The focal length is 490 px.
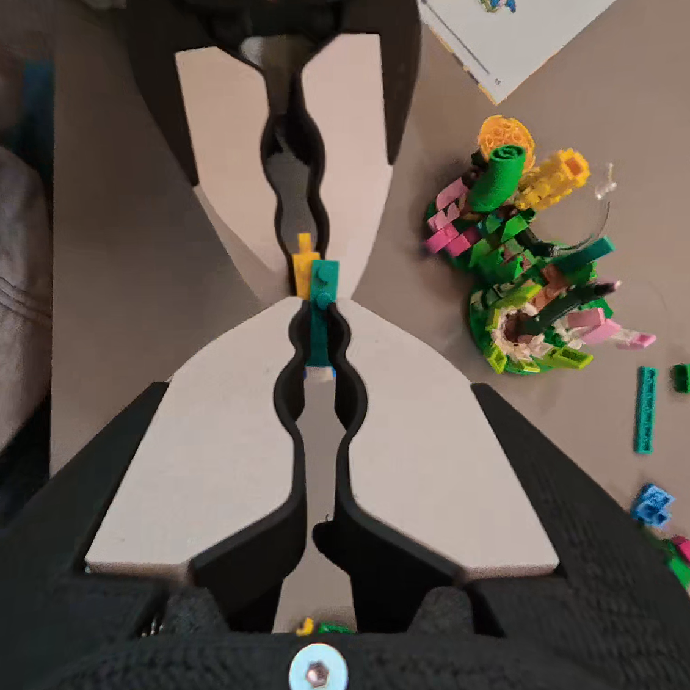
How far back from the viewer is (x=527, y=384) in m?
0.28

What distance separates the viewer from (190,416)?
0.284ft

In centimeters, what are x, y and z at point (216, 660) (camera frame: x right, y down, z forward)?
(-1.4, 3.3, 5.1)

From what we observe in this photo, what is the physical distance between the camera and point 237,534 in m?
0.07

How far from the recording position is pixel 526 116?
0.28 meters

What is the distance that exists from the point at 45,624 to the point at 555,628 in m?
0.06

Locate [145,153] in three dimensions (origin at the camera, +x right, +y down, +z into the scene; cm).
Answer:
(-10.4, -9.8, 24.4)

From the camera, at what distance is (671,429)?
28.8cm

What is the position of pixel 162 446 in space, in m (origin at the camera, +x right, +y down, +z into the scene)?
(-0.031, 0.017, 0.081)

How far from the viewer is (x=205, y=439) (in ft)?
0.27

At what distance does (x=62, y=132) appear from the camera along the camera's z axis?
0.24 metres

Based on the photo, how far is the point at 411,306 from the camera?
0.27 m

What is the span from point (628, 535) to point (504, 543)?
0.057ft

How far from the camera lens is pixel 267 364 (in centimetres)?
10.0
